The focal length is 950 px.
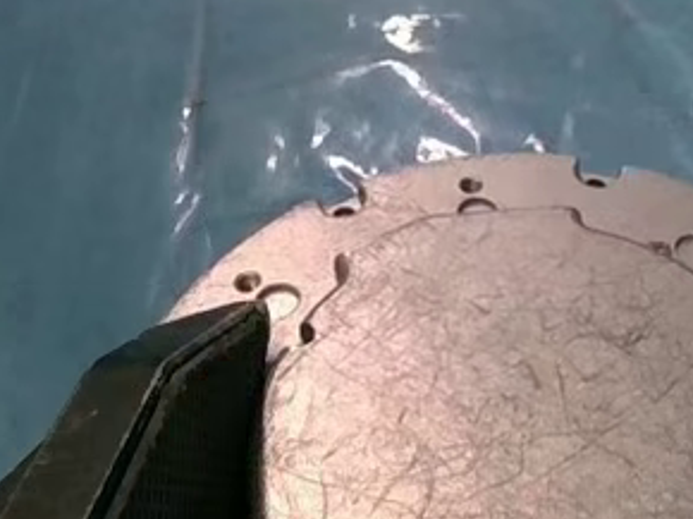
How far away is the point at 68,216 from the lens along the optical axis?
20.8 centimetres

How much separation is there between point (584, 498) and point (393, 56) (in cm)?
15.6

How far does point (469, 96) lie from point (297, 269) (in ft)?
0.356

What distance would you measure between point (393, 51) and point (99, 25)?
0.277 ft

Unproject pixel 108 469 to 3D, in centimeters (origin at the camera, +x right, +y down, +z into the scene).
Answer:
(-1.7, 1.5, 6.9)

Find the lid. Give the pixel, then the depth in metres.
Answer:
(536,477), 0.084 metres

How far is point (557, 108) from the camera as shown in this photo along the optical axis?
7.78 inches

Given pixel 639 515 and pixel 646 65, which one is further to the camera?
pixel 646 65

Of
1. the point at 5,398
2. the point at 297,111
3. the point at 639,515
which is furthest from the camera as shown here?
the point at 297,111

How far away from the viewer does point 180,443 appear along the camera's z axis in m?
0.078

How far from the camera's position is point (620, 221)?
11.2 centimetres

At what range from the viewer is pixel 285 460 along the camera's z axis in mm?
89

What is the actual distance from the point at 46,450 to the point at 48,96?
0.182 meters

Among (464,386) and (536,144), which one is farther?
(536,144)

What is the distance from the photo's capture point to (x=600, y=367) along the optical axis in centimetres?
9.1

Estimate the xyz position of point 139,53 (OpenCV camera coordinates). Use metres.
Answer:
(-0.051, -0.051, 0.244)

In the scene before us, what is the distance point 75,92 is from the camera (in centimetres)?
23.9

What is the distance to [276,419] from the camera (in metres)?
0.092
